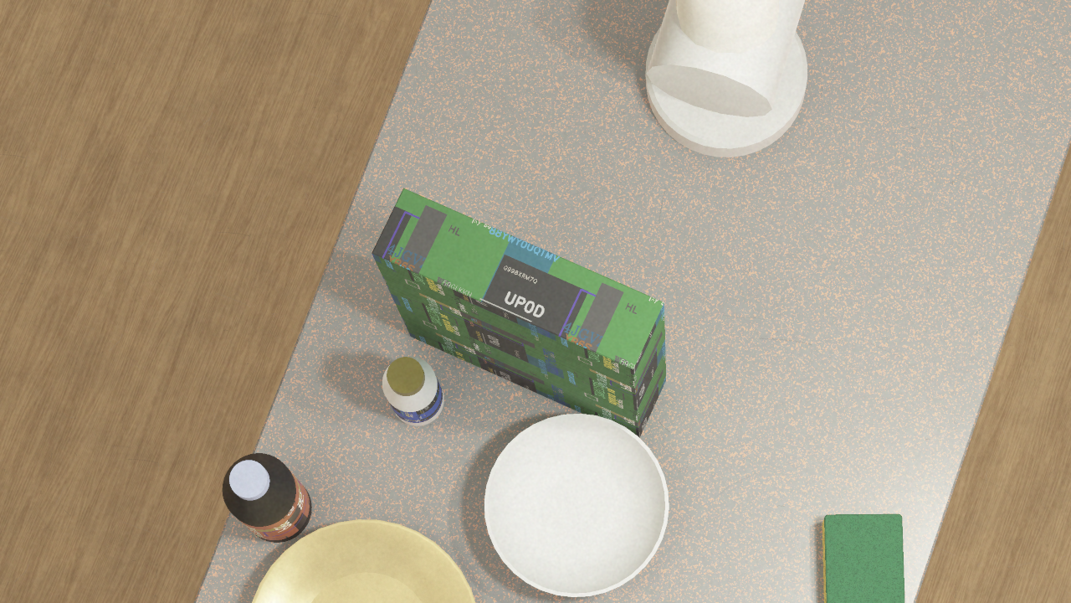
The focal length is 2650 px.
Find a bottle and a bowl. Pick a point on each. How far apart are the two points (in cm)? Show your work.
Bottle: at (267, 497), depth ≈ 209.6 cm
Bowl: at (576, 505), depth ≈ 221.3 cm
Difference in the image plane ≈ 24.7 cm
Depth difference = 221.3 - 209.6 = 11.7 cm
Distance = sqrt(difference in the image plane^2 + depth difference^2) = sqrt(24.7^2 + 11.7^2) = 27.3 cm
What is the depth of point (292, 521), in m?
2.166
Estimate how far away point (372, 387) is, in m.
2.249
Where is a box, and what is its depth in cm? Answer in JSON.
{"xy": [524, 312], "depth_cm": 195.3}
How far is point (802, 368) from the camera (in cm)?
223.3
